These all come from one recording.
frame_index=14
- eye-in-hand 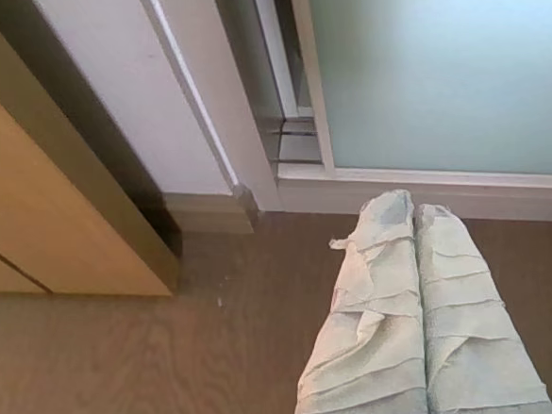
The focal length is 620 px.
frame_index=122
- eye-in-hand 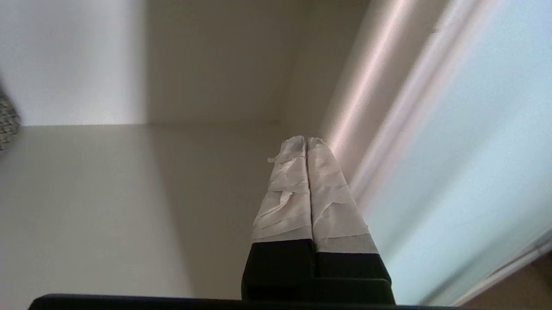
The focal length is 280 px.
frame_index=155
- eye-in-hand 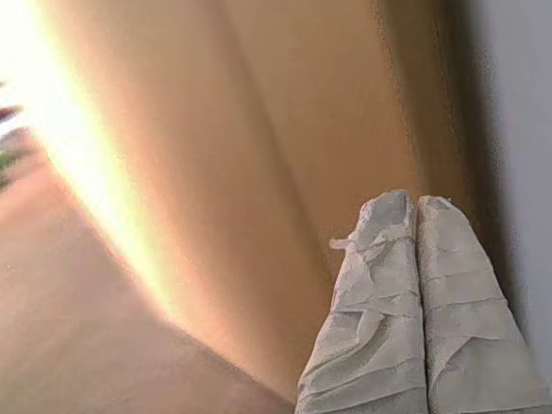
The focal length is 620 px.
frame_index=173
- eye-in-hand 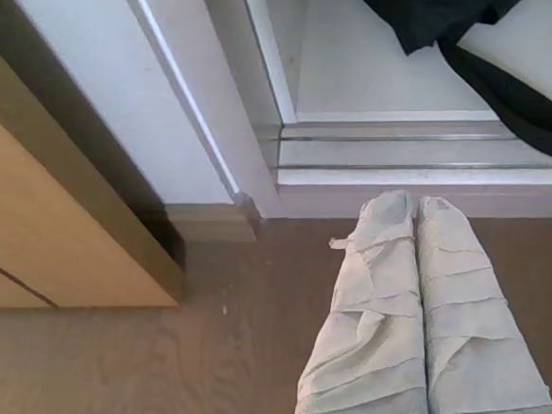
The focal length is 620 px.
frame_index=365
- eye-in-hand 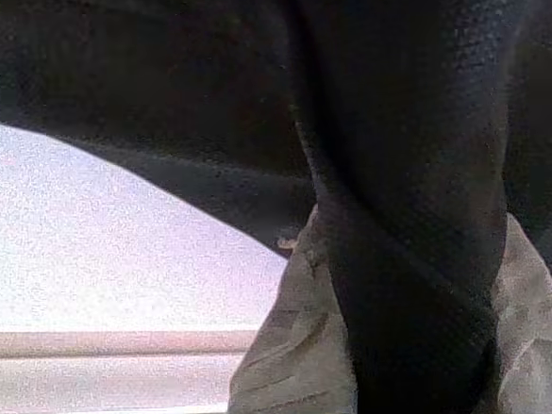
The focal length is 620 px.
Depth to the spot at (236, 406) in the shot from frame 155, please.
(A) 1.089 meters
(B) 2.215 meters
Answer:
A
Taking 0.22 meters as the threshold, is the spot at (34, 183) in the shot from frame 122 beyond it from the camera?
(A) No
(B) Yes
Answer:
B
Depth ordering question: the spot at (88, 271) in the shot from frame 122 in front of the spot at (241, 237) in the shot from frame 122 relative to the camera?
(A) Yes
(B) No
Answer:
A
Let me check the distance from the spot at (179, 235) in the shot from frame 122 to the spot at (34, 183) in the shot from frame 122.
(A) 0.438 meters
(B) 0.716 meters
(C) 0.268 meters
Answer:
C
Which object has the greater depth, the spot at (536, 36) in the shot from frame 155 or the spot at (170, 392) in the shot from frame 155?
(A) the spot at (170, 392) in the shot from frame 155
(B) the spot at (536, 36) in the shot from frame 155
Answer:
A
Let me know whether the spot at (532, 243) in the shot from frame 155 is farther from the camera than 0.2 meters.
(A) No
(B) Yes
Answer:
B
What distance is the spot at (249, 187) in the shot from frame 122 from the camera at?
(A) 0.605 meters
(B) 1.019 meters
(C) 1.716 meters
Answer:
A
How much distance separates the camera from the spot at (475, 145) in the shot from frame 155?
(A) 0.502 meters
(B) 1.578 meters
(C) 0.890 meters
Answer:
A
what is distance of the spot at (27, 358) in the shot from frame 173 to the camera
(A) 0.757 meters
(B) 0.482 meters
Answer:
A
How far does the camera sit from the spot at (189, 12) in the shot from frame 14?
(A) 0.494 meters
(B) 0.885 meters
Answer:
A
